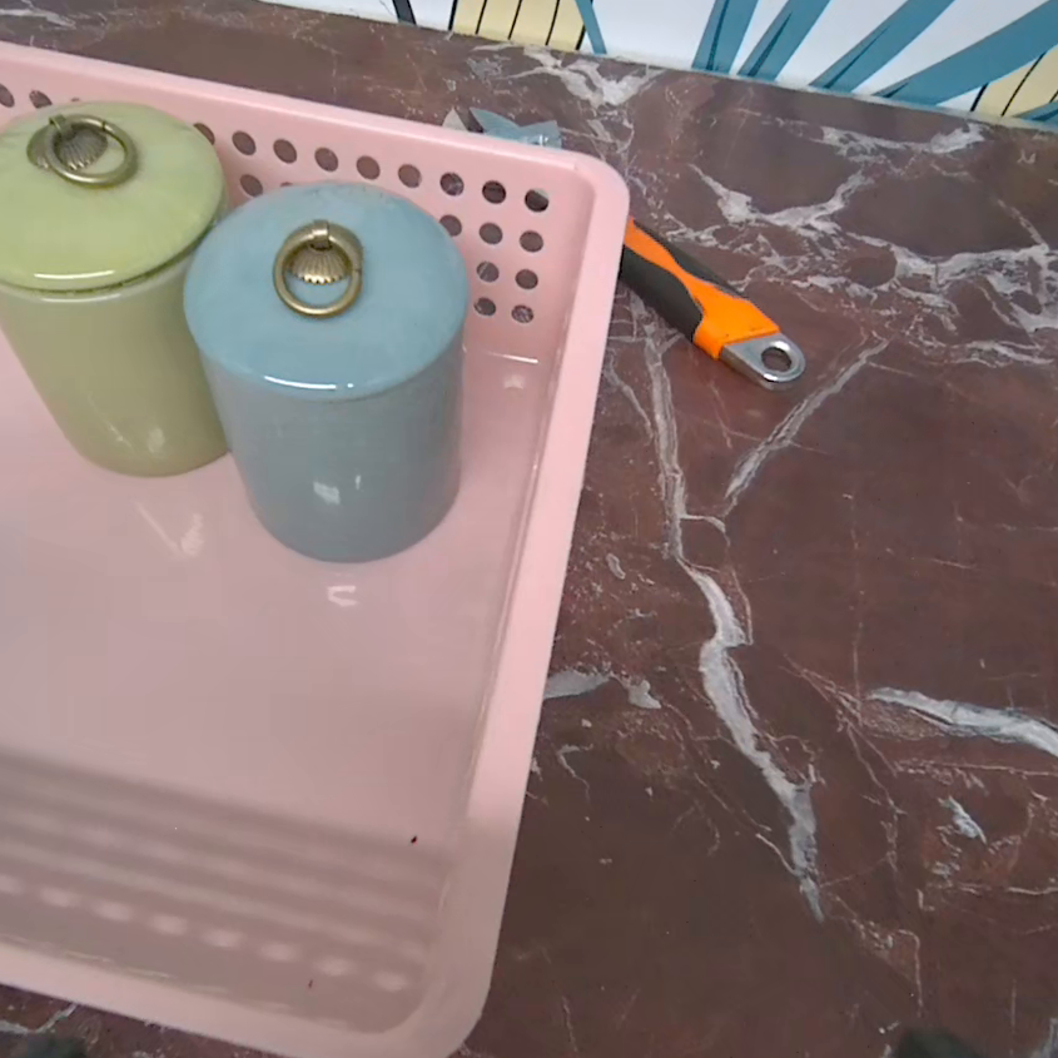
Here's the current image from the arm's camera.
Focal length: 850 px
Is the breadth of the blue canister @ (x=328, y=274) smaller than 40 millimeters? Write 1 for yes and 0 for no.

0

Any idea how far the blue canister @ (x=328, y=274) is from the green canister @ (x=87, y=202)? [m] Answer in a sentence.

The actual distance between the blue canister @ (x=328, y=274) and the green canister @ (x=87, y=202) is close to 0.073 meters.

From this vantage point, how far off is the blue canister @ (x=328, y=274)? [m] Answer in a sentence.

The depth of the blue canister @ (x=328, y=274) is 0.227 meters.

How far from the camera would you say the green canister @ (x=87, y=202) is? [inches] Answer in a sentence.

Measured from the camera, the green canister @ (x=87, y=202) is 9.3 inches away.

